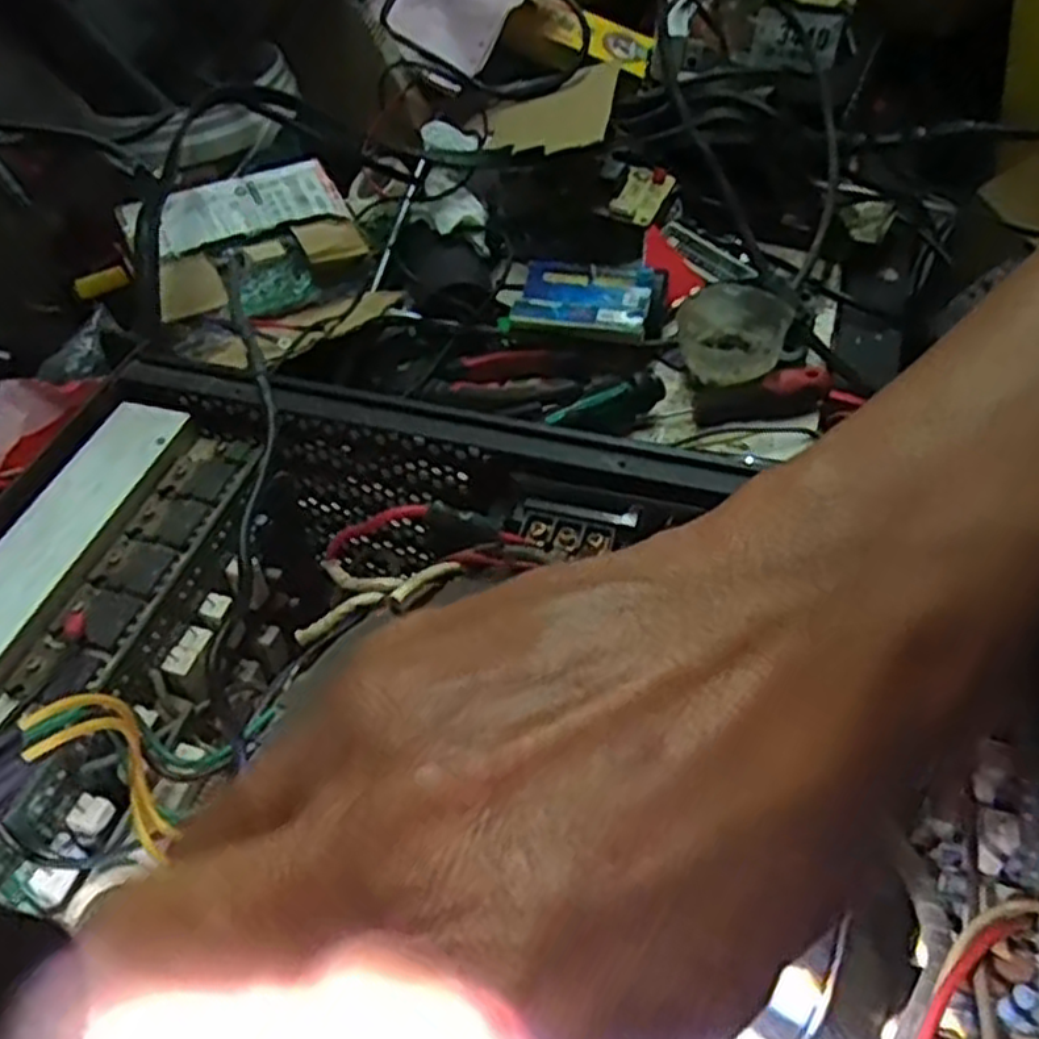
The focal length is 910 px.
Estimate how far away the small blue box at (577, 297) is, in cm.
56.0
